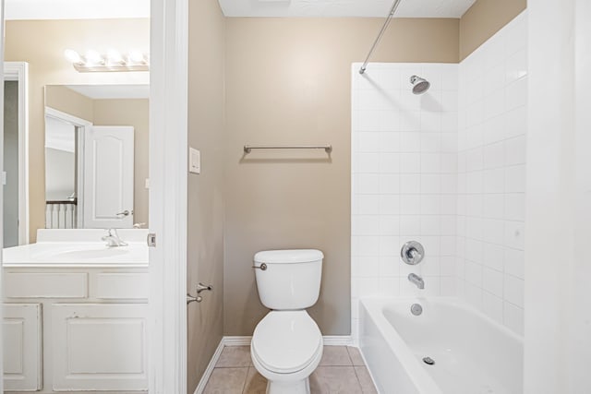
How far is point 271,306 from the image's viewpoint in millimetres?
1770

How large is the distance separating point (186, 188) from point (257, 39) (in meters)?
1.35

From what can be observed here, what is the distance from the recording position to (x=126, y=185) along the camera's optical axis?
1846mm

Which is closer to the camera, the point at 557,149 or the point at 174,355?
the point at 557,149

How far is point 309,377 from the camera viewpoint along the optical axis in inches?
64.5

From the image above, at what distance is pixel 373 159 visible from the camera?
1995mm

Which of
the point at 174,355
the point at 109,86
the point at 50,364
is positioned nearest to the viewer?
the point at 174,355

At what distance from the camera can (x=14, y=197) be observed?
176 centimetres

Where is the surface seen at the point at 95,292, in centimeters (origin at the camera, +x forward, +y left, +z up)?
(140, 102, -49)

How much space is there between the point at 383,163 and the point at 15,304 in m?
2.28

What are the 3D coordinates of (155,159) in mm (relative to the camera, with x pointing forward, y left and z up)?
(1149, 587, 159)

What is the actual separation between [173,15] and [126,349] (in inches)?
64.3

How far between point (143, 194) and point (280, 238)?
986mm

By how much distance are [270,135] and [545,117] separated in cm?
180

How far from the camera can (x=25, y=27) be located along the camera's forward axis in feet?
5.96

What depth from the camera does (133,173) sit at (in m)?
1.84

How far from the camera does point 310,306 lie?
189 centimetres

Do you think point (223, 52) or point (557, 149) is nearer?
point (557, 149)

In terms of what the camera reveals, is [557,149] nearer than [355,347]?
Yes

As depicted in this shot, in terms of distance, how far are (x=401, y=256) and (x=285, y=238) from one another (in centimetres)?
84

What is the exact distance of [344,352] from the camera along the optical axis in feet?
6.26

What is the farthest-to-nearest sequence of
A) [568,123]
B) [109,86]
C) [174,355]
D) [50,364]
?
[109,86] > [50,364] > [174,355] > [568,123]

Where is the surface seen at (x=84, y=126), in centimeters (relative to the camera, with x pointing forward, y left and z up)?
(182, 140, 47)
